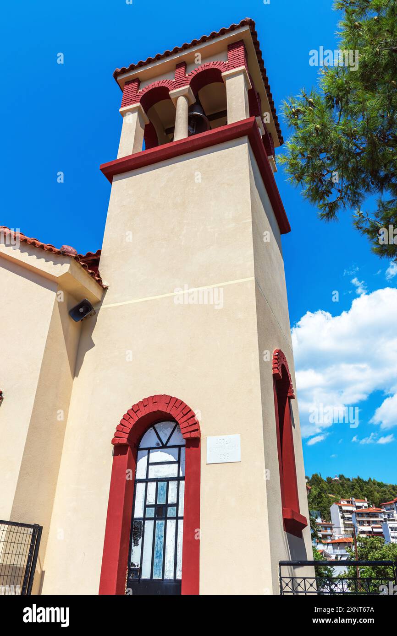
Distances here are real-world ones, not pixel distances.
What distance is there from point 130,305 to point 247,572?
452 centimetres

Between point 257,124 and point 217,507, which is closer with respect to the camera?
point 217,507

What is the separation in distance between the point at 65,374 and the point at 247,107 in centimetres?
677

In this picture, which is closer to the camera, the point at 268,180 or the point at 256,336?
the point at 256,336

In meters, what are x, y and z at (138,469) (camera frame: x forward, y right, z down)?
(6.56, -0.90, 2.28)

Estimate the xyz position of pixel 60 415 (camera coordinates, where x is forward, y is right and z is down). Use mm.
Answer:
(7008, -2211, 1559)

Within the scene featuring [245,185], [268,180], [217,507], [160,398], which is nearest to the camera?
[217,507]

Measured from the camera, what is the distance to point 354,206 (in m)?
7.74

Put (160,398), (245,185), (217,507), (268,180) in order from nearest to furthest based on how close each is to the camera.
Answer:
1. (217,507)
2. (160,398)
3. (245,185)
4. (268,180)

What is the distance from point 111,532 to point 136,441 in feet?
4.22

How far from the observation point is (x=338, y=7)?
7.25 meters

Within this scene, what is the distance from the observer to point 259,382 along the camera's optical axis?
6.09 metres

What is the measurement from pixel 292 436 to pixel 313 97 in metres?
6.00

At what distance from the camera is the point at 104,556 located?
5.78 m

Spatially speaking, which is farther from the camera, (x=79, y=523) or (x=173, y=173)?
(x=173, y=173)

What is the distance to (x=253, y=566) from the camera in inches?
200

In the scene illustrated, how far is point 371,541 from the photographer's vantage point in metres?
44.2

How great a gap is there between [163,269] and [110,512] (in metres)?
4.05

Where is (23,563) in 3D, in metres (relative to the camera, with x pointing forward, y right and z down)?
(5.72, -2.29, 3.22)

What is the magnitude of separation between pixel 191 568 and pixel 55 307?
4.40 metres

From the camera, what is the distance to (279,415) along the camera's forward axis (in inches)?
311

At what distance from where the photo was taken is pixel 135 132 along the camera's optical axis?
10.2 meters

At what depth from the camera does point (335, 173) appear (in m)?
7.57
